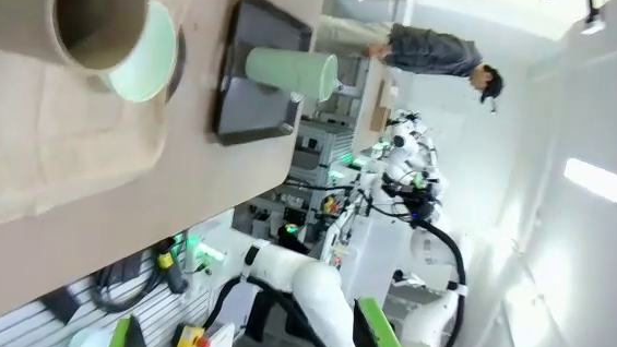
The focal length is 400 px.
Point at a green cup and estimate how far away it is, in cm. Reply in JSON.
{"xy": [308, 74], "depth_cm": 68.5}
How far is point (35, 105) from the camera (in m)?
0.347
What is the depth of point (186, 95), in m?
0.606
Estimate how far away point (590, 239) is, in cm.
253.5
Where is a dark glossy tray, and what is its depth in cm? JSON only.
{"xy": [254, 110], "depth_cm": 83.8}
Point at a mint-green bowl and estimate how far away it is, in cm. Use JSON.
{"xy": [143, 74], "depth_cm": 44.3}
